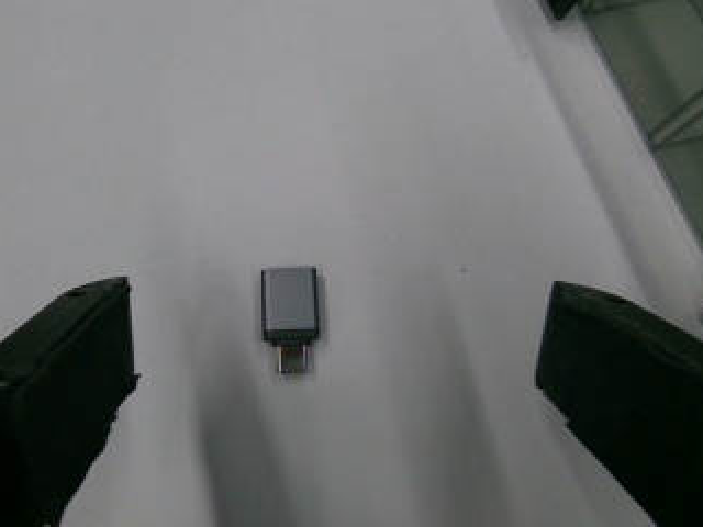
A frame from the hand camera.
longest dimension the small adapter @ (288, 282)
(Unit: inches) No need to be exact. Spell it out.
one inch

